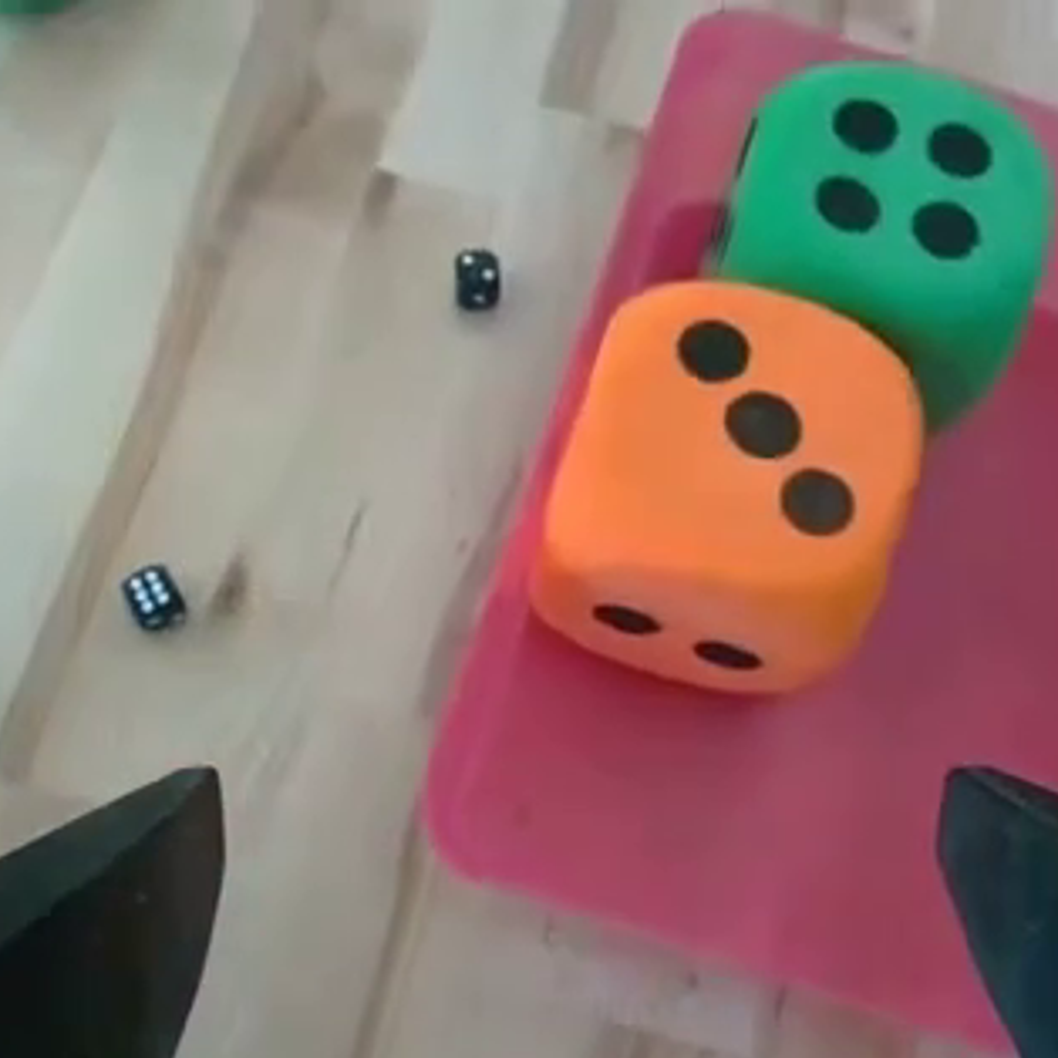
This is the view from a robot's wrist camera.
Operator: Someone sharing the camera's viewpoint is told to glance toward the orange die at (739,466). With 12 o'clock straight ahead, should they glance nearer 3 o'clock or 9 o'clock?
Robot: 3 o'clock
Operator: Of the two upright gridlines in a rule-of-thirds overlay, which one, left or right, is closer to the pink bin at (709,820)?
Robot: Right
